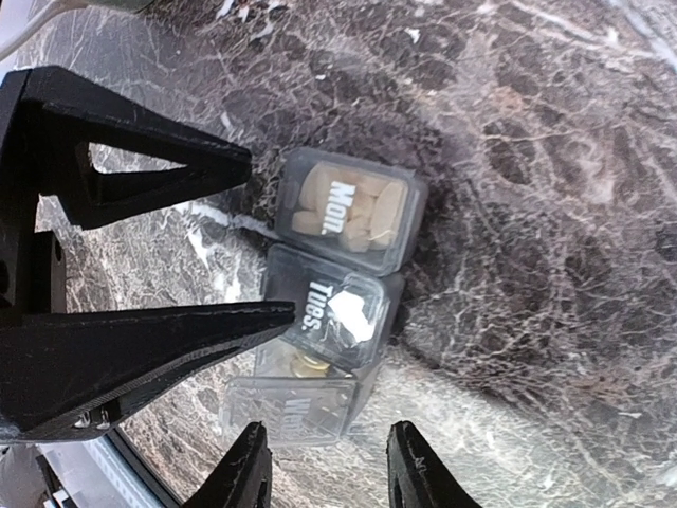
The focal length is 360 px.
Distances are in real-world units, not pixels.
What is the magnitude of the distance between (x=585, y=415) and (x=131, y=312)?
13.3 cm

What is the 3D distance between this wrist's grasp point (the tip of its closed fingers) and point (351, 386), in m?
0.017

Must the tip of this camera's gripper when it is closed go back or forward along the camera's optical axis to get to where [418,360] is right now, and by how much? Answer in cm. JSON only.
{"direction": "forward", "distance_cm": 2.2}

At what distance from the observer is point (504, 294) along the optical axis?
99 mm

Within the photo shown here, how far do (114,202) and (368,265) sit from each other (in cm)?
9.6

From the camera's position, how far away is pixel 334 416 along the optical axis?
10.7 centimetres

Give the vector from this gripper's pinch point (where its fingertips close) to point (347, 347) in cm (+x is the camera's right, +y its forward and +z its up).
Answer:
(0.5, 0.7, 2.6)

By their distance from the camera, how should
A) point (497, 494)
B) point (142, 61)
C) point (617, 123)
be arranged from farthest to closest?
point (142, 61) > point (497, 494) > point (617, 123)

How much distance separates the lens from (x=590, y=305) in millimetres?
86

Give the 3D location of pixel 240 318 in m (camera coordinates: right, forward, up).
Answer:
(-0.021, 0.086, -0.015)

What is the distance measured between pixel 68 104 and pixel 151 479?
28.9 centimetres

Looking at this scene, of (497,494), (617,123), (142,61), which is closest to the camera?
(617,123)

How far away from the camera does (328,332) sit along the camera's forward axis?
102mm

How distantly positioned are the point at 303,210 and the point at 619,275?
95mm

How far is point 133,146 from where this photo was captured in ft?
0.309

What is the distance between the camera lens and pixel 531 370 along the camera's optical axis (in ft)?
0.319

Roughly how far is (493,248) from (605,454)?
0.280 feet

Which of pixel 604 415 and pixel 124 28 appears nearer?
pixel 604 415

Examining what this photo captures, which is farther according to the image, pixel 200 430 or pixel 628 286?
pixel 200 430

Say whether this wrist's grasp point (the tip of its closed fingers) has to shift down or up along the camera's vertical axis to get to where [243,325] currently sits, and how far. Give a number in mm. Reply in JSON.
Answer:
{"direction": "up", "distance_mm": 35}

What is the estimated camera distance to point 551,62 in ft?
0.265

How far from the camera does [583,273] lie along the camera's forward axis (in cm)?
8.6

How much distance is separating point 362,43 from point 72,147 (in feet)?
0.323

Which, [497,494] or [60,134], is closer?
[60,134]

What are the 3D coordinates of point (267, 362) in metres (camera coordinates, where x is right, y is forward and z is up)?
(-0.021, 0.120, -0.037)

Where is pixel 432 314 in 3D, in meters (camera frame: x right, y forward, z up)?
(0.033, 0.111, -0.019)

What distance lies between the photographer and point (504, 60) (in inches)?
3.45
